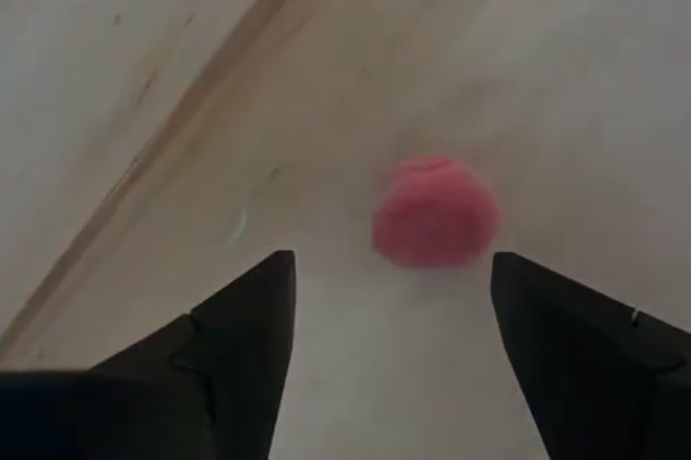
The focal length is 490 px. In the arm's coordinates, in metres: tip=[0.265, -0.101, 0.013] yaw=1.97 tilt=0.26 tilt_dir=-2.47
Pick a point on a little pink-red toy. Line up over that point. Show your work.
Little pink-red toy: at (439, 216)
Spot straight below the gripper: (395, 266)
Gap right in the image ≈ 0.010 m
Gap up in the image ≈ 0.013 m
Image right, in the arm's axes = (cos(yaw), sin(yaw)) = (cos(1.97), sin(1.97)) = (-0.389, 0.921)
Image up, in the arm's axes = (-sin(yaw), cos(yaw)) = (-0.921, -0.389)
Move = gap right * image right + gap up * image up = 0.010 * (-0.389, 0.921) + 0.013 * (-0.921, -0.389) = (-0.016, 0.004) m
New position = tip + move = (0.265, -0.101) + (-0.016, 0.004) = (0.249, -0.097) m
Distance to move = sqrt((-0.016)^2 + 0.004^2) = 0.016 m
Lined up already (within 0.02 m)? 0.016 < 0.02, so yes
